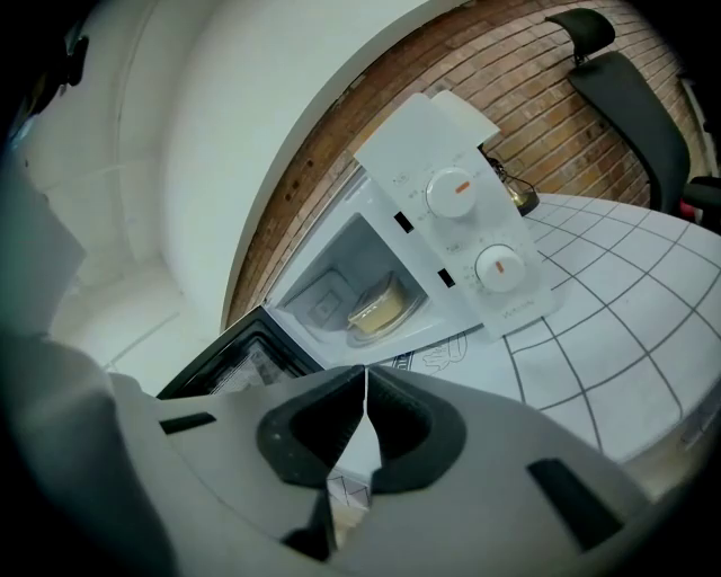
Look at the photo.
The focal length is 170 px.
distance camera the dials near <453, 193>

0.107 meters

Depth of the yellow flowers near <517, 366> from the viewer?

This photo doesn't show any yellow flowers.

